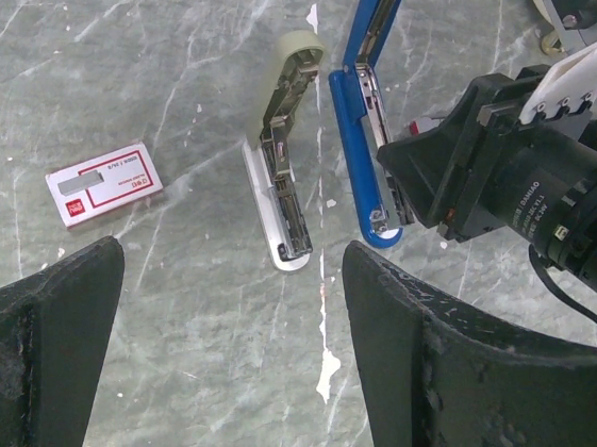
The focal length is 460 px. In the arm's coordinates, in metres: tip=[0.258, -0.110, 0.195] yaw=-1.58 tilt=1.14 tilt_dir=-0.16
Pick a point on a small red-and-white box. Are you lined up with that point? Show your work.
Small red-and-white box: pixel (104, 182)
Spot straight below the gripper: (157, 275)
Offset right in the picture ≈ -0.041 m
Offset up in the picture ≈ 0.060 m
Picture right, in the arm's axes = (cos(yaw), sin(yaw)) = (cos(-1.58), sin(-1.58)) = (-0.009, -1.000)
Picture up, in the arm's axes = (-sin(yaw), cos(yaw)) = (1.000, -0.009)
Move = offset right * picture right + offset up * picture up = -0.041 * (-0.009, -1.000) + 0.060 * (1.000, -0.009) = (0.060, 0.040) m
New position = tip + move = (0.258, -0.110) + (0.060, 0.040) = (0.318, -0.070) m
Distance to move = sqrt(0.060^2 + 0.040^2) = 0.072 m
Lined up (within 0.02 m)? 0.072 >= 0.02, so no
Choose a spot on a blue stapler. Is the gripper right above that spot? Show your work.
Blue stapler: pixel (352, 148)
Spot straight below the gripper: (157, 275)
Offset right in the picture ≈ 0.152 m
Offset up in the picture ≈ 0.105 m
Picture right, in the arm's axes = (cos(yaw), sin(yaw)) = (cos(-1.58), sin(-1.58)) = (-0.009, -1.000)
Picture up, in the arm's axes = (-sin(yaw), cos(yaw)) = (1.000, -0.009)
Move = offset right * picture right + offset up * picture up = 0.152 * (-0.009, -1.000) + 0.105 * (1.000, -0.009) = (0.104, -0.153) m
New position = tip + move = (0.258, -0.110) + (0.104, -0.153) = (0.362, -0.263) m
Distance to move = sqrt(0.104^2 + (-0.153)^2) = 0.185 m
Lined up (within 0.02 m)? 0.185 >= 0.02, so no
